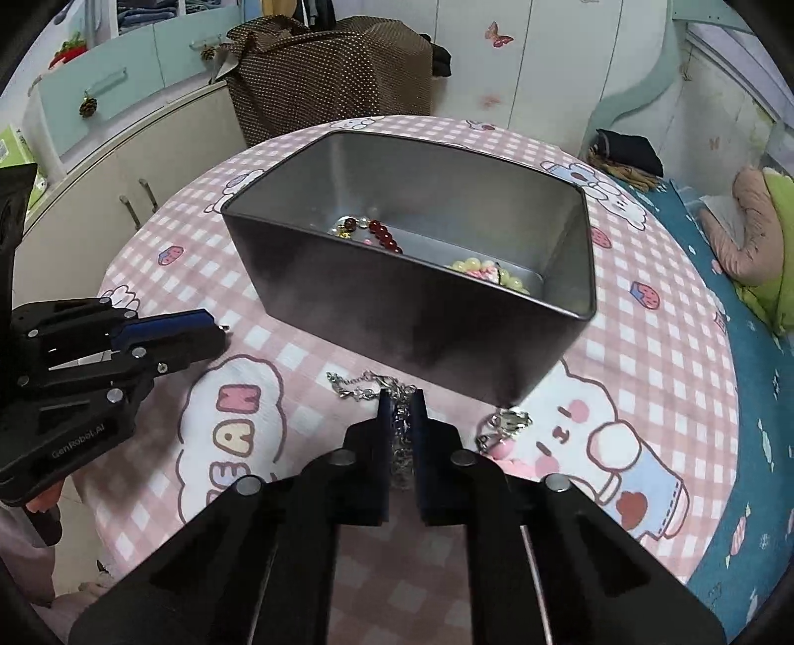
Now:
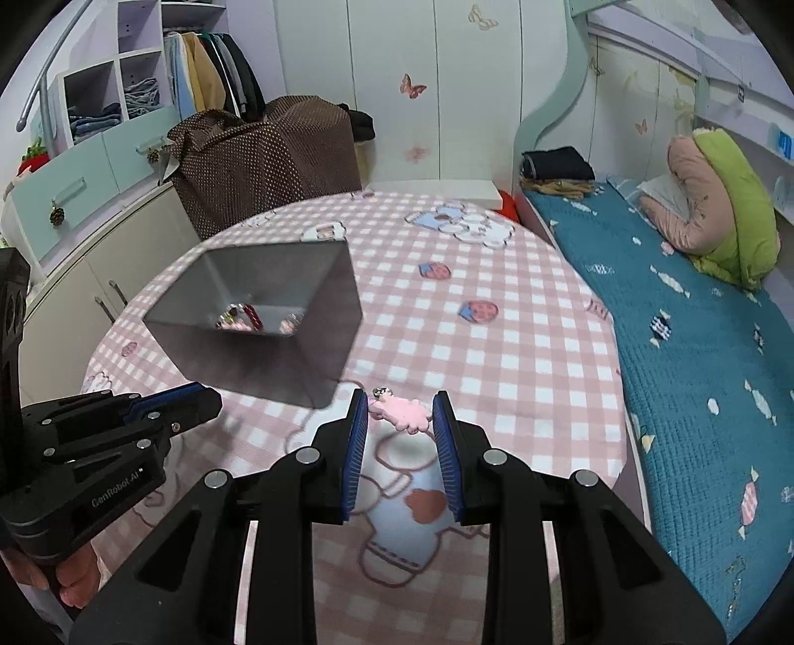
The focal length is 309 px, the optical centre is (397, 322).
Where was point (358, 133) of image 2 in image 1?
[435, 67]
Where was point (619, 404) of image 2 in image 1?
[736, 420]
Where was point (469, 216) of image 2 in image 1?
[603, 184]
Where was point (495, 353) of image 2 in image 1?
[667, 346]
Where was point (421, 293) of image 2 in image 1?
hidden
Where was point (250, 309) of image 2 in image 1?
[380, 227]
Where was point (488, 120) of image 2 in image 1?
[569, 88]
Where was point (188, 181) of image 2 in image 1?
[245, 83]
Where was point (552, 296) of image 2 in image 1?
[691, 298]
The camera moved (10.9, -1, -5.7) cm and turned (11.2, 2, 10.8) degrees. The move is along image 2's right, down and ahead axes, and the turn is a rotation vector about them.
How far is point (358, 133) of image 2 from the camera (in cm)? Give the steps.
Same point in image 1: (435, 67)
Lens distortion: too large to triangulate
Depth ≈ 114.6 cm
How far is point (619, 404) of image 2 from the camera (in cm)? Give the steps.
Same point in image 1: (736, 420)
Lens distortion: too large to triangulate
Depth ≈ 16.0 cm
